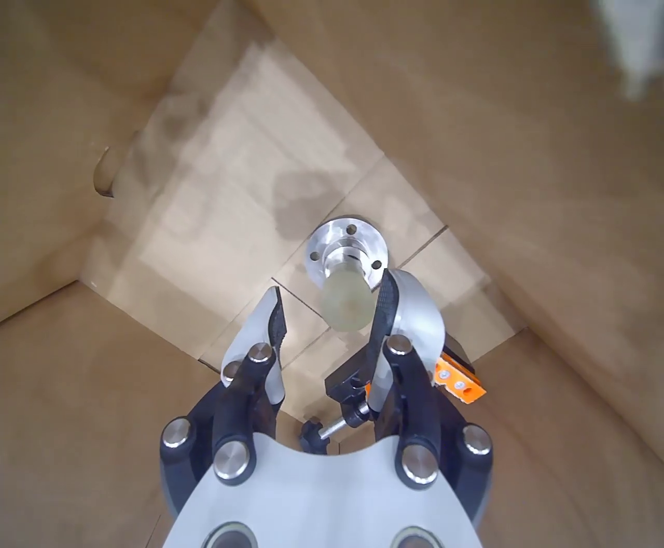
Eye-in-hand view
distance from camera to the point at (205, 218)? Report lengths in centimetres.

16.6

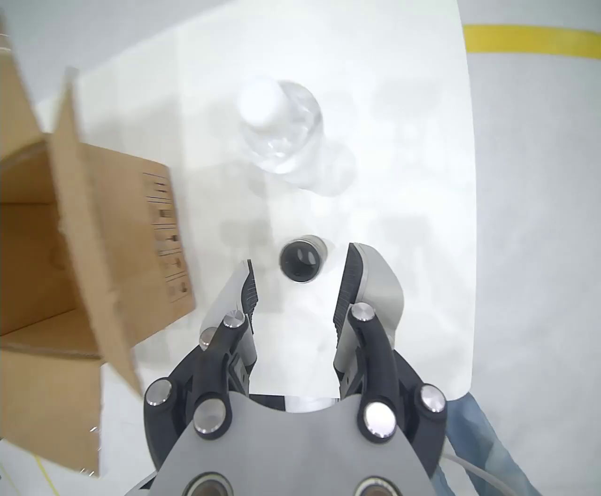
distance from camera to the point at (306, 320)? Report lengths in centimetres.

35.0

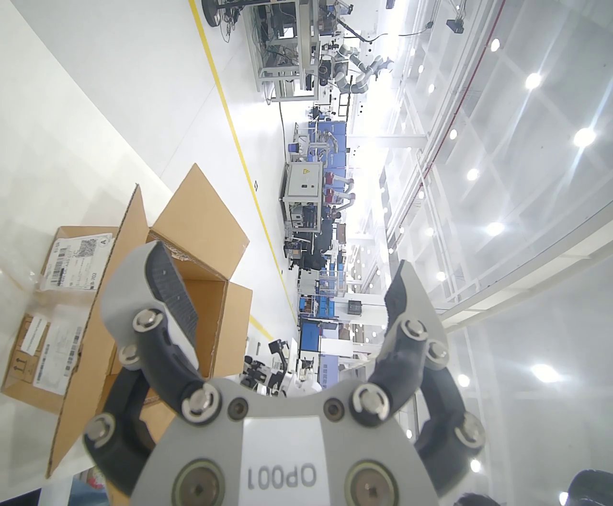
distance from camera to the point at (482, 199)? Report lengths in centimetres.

457.8

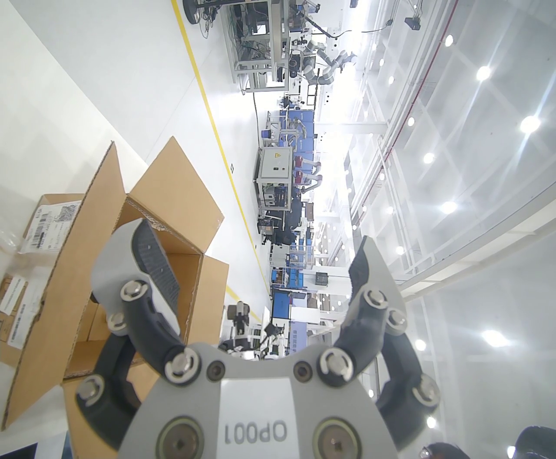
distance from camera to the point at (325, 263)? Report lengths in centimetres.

766.8

